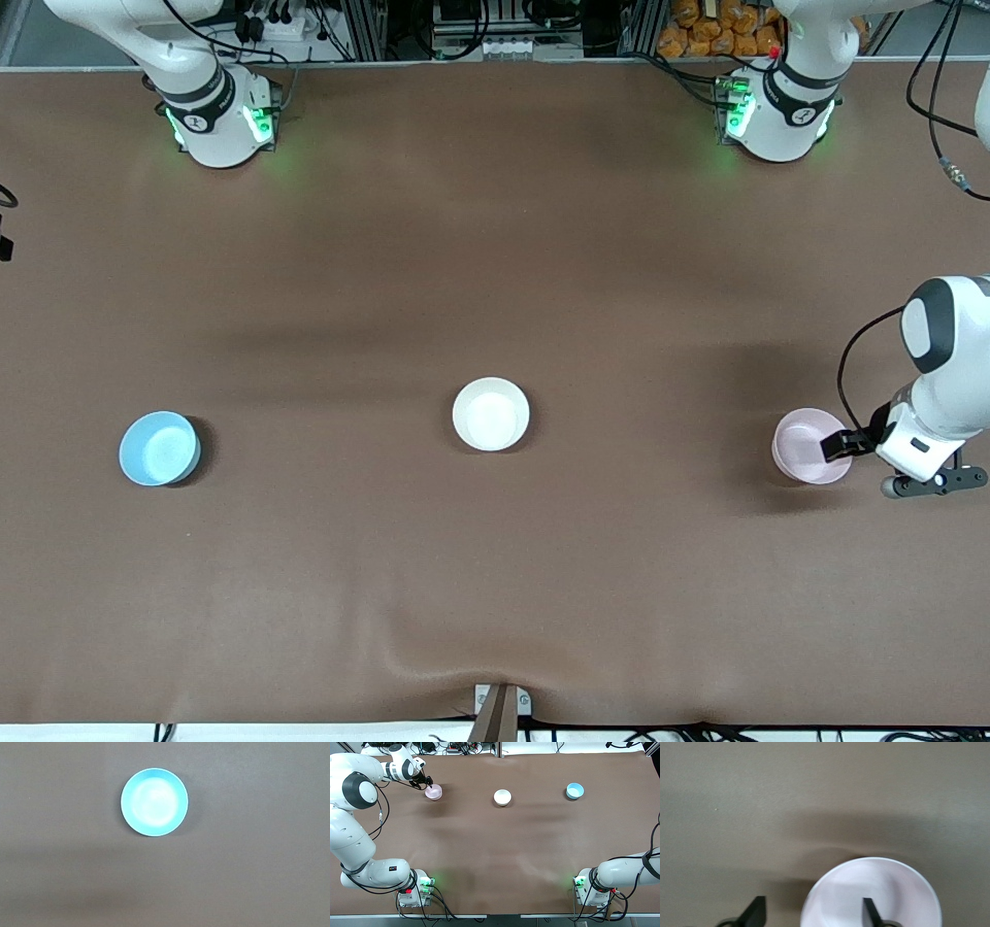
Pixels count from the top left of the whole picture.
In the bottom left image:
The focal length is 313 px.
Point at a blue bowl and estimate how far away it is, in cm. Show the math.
Pixel: (155, 802)
Endpoints: (130, 778), (178, 826)
Size in the image = √((178 - 130)² + (826 - 778)²) = 68 px
Actual size ≈ 12.4 cm
Depth = focal length · actual size / size in the image = 313 · 12.4 / 68 = 57.1 cm
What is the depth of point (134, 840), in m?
0.615
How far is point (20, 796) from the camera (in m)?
0.606
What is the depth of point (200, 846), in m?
0.611
